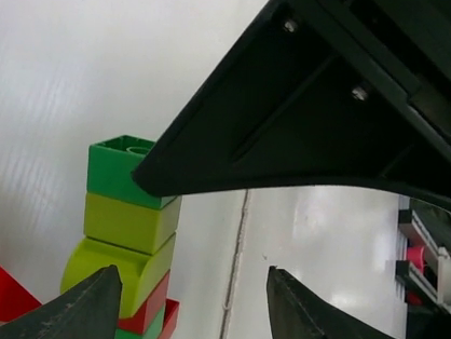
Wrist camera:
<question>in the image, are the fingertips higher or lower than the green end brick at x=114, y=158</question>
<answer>lower</answer>
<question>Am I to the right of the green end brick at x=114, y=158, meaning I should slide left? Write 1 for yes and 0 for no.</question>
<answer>1</answer>
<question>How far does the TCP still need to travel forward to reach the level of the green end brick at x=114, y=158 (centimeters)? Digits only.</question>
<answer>4.2</answer>
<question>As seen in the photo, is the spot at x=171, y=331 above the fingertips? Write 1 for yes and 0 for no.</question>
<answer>0</answer>
